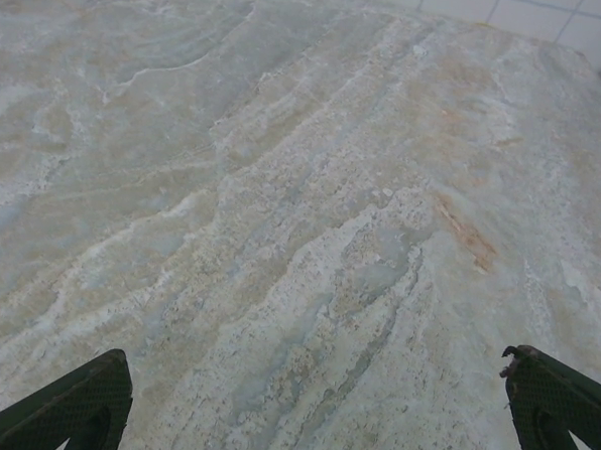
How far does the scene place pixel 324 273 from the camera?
187 millimetres

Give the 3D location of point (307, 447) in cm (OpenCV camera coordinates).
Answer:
(0.2, 8.0, 14.1)

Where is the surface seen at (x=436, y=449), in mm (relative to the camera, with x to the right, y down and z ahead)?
(51, 85, 147)

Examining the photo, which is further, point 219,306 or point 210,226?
point 210,226

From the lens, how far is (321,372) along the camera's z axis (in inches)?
6.22

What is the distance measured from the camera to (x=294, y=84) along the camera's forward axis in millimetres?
282

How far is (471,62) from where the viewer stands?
1.146ft

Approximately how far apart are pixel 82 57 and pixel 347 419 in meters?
0.269

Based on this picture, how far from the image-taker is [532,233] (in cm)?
22.6

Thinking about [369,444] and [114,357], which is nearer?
[114,357]

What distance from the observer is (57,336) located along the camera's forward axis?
15.1 cm

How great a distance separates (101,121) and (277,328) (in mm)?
158

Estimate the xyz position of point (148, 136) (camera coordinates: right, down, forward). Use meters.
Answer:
(-0.086, -0.050, 0.226)

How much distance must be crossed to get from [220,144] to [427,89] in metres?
0.175

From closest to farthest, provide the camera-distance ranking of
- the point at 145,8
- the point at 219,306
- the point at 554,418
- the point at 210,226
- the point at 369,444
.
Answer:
the point at 554,418
the point at 369,444
the point at 219,306
the point at 210,226
the point at 145,8

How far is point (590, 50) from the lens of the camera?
0.413 meters

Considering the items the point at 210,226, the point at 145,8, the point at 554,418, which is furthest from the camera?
the point at 145,8

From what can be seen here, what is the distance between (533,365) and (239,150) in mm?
186

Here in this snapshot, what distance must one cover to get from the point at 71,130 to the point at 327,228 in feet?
0.492

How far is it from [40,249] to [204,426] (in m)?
0.104

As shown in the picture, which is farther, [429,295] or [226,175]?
[226,175]

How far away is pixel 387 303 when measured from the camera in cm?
18.2

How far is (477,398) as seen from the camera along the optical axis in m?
0.161
